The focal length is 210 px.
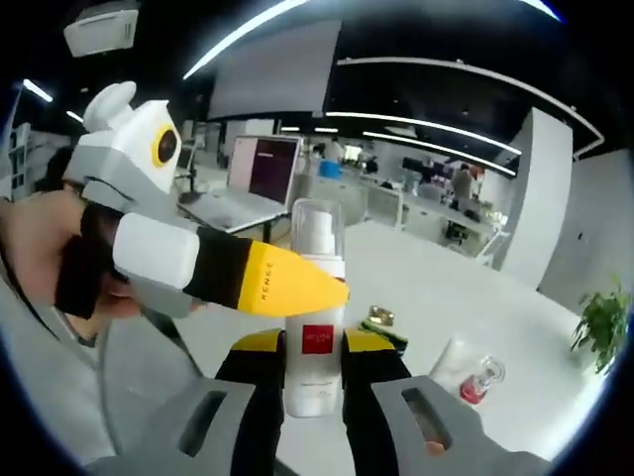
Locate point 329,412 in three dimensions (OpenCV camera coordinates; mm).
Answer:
(9, 97, 87)

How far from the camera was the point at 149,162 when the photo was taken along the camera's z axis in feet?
0.289

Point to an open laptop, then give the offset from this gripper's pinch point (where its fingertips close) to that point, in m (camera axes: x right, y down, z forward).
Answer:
[248,178], offset (-0.262, -0.282, 0.623)

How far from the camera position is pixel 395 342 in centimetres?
38.5

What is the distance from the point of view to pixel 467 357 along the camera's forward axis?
159 millimetres

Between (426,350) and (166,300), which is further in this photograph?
(426,350)

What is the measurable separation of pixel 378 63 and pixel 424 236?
8.723ft

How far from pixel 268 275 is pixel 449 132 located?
5194 mm

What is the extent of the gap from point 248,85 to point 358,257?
746 mm

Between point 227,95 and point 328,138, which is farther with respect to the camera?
point 328,138

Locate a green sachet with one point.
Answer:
(389,335)

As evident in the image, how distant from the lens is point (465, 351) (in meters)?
0.161

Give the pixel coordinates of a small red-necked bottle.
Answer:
(482, 377)

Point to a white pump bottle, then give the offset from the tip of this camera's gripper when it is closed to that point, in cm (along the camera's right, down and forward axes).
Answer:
(315,343), offset (-1.1, -0.5, -3.5)

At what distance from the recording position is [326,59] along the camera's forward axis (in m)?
0.403

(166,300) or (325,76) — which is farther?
(325,76)

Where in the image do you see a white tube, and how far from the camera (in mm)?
(448,362), 172 mm

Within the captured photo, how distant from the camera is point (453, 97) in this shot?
7.702 feet

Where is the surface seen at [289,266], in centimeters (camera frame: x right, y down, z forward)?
(-0.9, 1.0, 7.7)

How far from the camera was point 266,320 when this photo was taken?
1.350 feet

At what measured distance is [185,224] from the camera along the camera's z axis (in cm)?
6.5

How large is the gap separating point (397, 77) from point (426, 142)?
82.28 inches

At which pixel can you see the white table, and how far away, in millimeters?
(426, 297), 556 millimeters
